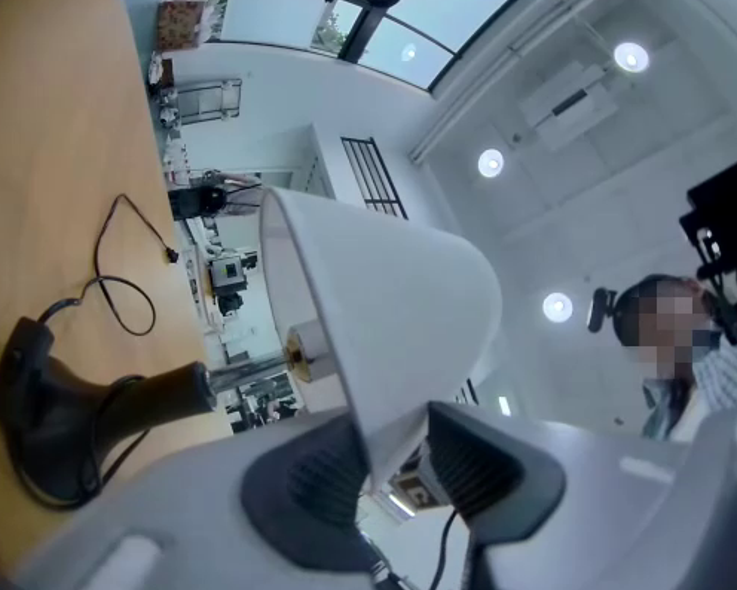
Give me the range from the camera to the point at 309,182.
162.5 inches
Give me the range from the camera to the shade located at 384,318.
4.0 inches
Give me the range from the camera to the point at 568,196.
104.4 inches
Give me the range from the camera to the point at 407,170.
164.1 inches
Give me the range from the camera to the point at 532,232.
128.1 inches
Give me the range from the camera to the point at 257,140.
120.6 inches
